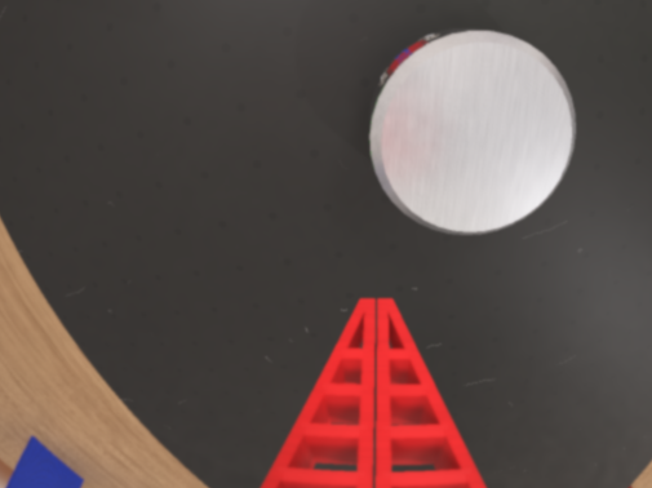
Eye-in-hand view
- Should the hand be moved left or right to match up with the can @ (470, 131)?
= right
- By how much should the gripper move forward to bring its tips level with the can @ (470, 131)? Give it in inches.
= 2.4
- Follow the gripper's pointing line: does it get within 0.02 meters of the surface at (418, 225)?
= nope
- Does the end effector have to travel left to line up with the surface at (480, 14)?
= nope
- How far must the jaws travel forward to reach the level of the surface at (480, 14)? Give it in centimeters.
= 10.3
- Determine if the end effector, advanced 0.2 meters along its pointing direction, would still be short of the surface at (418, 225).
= nope
